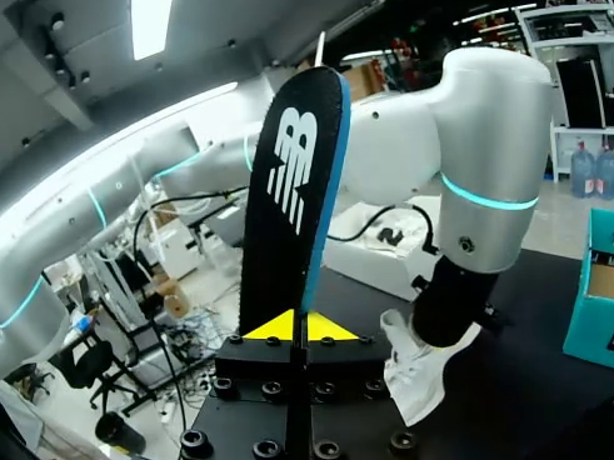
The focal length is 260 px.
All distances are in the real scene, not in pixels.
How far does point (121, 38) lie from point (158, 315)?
3.33 m

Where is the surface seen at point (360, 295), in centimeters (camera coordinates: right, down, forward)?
(15.2, 18.7, 72.8)

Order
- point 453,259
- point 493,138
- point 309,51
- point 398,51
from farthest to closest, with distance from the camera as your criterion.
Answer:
point 309,51 → point 398,51 → point 453,259 → point 493,138

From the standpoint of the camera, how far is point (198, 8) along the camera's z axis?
2.37 metres

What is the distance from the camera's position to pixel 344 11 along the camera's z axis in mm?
2906

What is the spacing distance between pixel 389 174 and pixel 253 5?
4.32 metres

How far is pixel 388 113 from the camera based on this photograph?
195mm

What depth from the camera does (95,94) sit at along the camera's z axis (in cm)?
286.8

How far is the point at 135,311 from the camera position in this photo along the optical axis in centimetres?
172.7

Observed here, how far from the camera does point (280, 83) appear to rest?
4.79 metres

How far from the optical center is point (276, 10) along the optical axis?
325.5 cm

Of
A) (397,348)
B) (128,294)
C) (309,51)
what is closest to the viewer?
(397,348)

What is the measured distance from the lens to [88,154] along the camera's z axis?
10.616ft

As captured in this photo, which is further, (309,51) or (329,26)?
(309,51)

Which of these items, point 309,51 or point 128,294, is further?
point 309,51

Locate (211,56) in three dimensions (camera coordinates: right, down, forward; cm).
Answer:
(-179.4, -325.7, 400.0)

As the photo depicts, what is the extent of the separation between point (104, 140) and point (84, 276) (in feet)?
10.06

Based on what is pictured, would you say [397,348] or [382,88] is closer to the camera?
[397,348]

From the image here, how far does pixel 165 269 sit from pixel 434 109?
387.9 cm

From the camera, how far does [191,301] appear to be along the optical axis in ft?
9.29

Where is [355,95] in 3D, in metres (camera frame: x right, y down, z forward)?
(0.671, -1.818, 3.233)

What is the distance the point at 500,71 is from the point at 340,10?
4.15 meters

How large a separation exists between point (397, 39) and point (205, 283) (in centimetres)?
403.6
